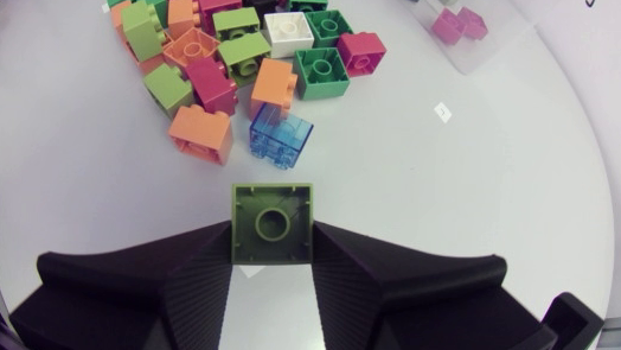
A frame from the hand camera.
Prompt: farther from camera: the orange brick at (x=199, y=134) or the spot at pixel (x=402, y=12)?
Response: spot at pixel (x=402, y=12)

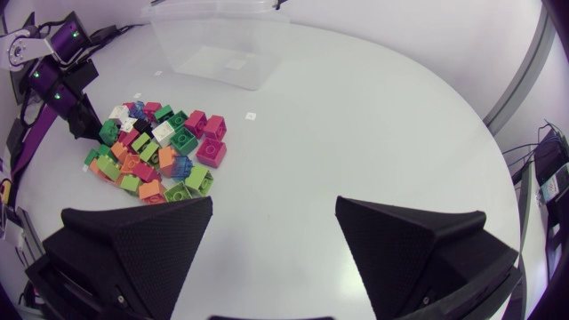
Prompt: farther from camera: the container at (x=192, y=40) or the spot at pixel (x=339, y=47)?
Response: spot at pixel (x=339, y=47)

